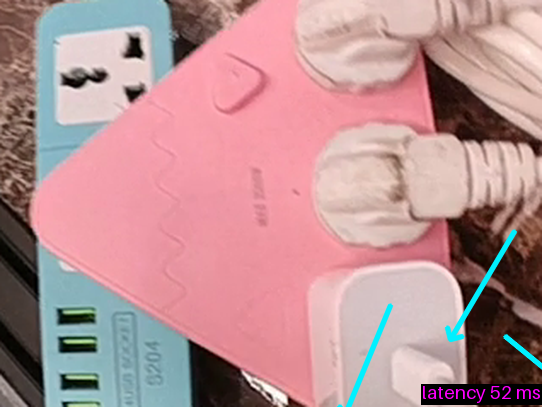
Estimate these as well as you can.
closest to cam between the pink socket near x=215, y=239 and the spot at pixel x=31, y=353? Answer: pink socket near x=215, y=239
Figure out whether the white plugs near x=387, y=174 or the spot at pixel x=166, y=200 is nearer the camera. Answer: white plugs near x=387, y=174
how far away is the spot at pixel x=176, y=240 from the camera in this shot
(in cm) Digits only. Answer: 15.1
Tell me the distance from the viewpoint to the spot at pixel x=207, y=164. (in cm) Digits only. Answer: 15.4
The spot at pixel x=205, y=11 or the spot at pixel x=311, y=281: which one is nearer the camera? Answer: spot at pixel x=311, y=281
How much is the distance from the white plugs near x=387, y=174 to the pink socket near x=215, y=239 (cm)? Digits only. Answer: 4.8
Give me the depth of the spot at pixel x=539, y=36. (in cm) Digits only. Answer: 13.2
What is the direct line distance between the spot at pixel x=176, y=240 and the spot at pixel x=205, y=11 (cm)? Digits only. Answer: 11.2
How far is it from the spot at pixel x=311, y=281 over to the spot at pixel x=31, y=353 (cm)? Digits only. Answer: 13.8
